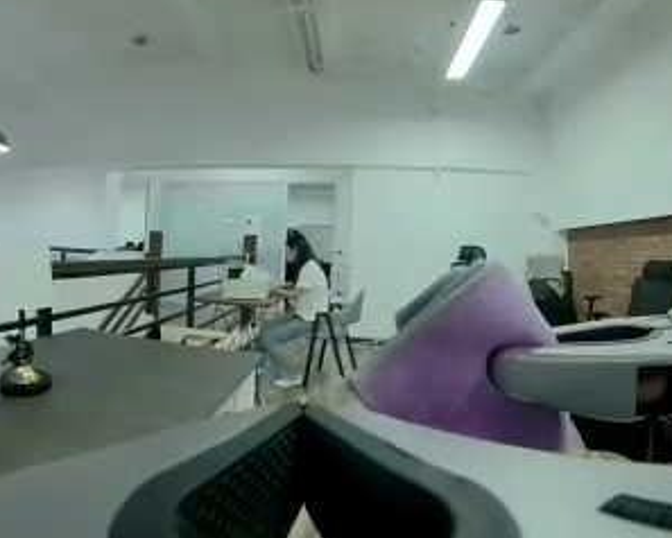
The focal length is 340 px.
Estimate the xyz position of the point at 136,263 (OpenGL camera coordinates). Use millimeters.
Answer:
(-1156, 13, -1786)

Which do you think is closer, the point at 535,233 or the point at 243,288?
the point at 243,288

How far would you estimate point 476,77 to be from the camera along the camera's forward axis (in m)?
3.61

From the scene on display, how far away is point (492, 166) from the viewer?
3799 mm

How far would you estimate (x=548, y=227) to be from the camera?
152.51 inches

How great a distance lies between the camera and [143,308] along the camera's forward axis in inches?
161.67

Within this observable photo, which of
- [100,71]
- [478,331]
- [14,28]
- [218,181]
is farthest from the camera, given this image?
[218,181]

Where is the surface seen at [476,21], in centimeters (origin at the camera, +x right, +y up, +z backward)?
(110.5, 183.2, -208.5)

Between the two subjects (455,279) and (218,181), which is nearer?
(455,279)

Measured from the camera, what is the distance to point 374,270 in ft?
13.11

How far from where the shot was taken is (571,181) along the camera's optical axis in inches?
133.87

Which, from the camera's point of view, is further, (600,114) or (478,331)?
(600,114)

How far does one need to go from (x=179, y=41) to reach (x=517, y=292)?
4.35 meters

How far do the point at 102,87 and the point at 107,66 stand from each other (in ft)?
1.17

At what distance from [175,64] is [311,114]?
1969 millimetres

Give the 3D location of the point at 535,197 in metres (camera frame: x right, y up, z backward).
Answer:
(2.473, 0.827, -3.852)

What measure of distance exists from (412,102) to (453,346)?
164.82 inches

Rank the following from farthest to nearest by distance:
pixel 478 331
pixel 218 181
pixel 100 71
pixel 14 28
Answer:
pixel 218 181 > pixel 100 71 > pixel 14 28 > pixel 478 331

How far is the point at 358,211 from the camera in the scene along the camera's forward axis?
394.3cm

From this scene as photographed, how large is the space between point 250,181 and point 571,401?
593.9 centimetres

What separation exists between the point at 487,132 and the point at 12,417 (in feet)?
14.97

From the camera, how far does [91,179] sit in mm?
4370

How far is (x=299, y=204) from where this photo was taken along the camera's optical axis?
235.40 inches
